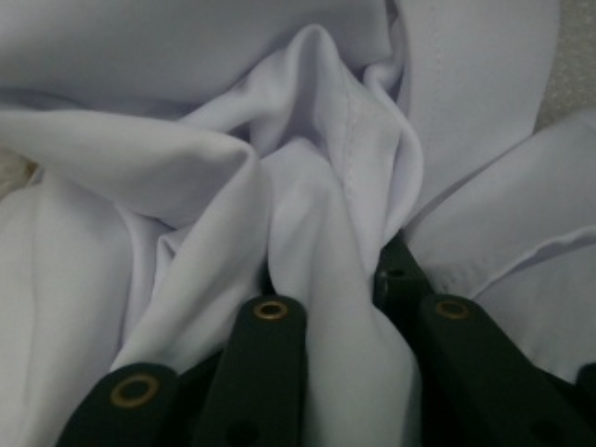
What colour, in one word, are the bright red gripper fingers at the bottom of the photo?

Black

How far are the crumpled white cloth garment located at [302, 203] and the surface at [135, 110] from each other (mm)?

approx 55 millimetres

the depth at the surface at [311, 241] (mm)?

Depth: 84 millimetres.

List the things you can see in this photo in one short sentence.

Folded fabric, dark gripper fingers and a bit of a textured surface are in view.

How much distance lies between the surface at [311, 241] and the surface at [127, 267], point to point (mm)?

About 47 millimetres.

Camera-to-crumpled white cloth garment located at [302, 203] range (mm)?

About 87 millimetres.

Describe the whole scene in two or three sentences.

A pale, crumpled piece of fabric with visible stitching fills most of the view. Dark gripper fingers with brass-coloured rings reach in from the bottom, with a fold of the fabric bunched between them. Small patches of a textured, light surface show at the edges.

